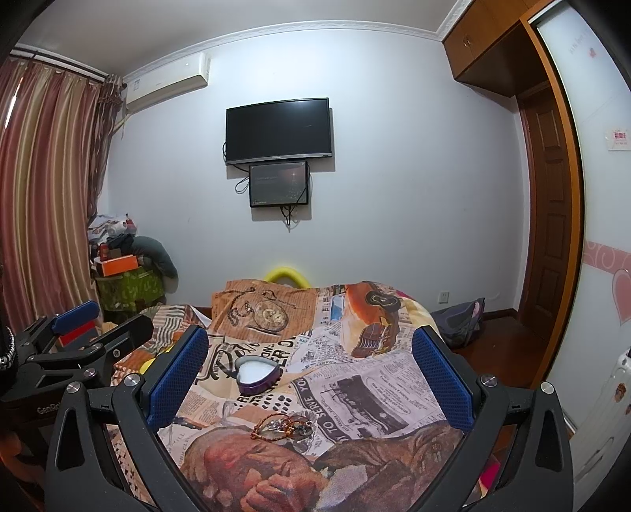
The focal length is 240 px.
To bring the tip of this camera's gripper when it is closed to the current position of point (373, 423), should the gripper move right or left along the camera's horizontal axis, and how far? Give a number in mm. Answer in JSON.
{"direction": "right", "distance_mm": 102}

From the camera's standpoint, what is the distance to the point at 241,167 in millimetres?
1586

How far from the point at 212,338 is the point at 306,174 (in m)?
1.15

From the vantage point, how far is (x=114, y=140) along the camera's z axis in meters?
1.58

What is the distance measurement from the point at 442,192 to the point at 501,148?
79.2cm

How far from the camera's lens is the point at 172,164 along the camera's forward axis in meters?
1.60

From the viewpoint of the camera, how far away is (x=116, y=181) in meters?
1.66

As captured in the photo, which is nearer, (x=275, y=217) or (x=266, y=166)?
(x=266, y=166)

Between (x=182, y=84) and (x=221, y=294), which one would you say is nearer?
(x=221, y=294)

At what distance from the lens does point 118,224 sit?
145.4cm

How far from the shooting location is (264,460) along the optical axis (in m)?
0.22

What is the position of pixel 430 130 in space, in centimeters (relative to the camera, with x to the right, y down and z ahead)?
(89.6, -95.0, 142.4)

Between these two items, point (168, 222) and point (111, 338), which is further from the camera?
point (168, 222)

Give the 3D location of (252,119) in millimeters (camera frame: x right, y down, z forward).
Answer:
(-381, -969, 1444)

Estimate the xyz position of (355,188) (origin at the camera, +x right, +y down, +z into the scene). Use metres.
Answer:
(0.323, -0.483, 1.563)

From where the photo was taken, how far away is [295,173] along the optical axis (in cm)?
150.0

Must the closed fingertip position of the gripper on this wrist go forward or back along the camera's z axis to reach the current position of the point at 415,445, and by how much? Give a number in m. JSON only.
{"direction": "forward", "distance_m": 0.122}

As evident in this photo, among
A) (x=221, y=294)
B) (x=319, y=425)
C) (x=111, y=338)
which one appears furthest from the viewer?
(x=221, y=294)

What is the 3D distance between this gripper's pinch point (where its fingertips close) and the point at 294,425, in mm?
278

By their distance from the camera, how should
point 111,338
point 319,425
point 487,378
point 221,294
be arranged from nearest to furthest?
point 487,378 → point 111,338 → point 319,425 → point 221,294

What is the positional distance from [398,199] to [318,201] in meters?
0.56

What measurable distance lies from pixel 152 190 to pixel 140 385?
6.889ft

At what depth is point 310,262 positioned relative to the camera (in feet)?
5.55

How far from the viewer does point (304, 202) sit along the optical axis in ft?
5.08

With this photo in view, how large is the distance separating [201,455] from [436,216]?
180.3 centimetres

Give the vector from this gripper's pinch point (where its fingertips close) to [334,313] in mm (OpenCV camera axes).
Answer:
(102, 168, 800)

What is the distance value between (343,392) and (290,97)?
176.5cm
